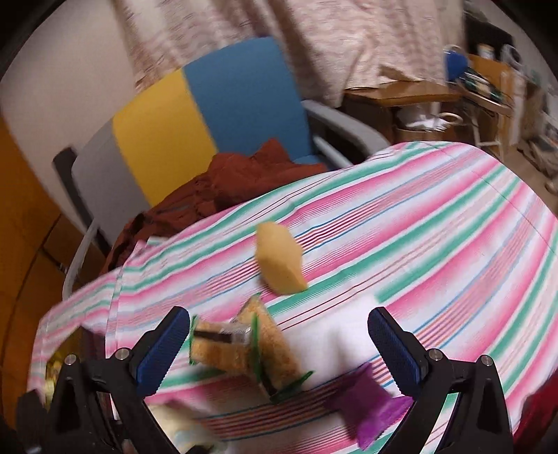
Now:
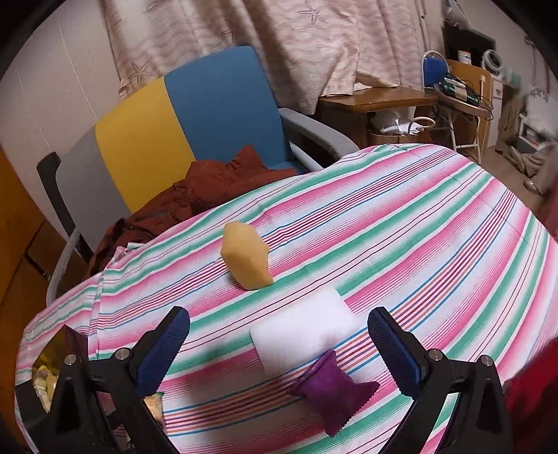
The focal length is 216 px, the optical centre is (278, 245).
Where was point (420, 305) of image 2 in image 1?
[455, 316]
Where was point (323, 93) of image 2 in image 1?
[348, 85]
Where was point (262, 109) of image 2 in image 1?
[286, 101]
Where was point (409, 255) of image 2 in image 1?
[446, 263]
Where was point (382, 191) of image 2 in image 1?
[417, 193]
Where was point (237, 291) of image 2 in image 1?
[269, 296]
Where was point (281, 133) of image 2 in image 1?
[306, 126]
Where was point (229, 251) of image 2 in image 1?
[264, 253]
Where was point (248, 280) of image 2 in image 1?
[281, 284]
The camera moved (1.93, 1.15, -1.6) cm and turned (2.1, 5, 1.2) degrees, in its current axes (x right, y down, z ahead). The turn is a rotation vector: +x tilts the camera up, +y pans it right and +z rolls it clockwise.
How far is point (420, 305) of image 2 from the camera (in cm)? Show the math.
Same point in image 1: (455, 316)
Lens distortion: too large to triangulate
Depth: about 18.4 cm
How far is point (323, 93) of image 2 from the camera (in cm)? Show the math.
Same point in image 1: (348, 85)
Lens distortion: too large to triangulate
Depth: about 68.9 cm
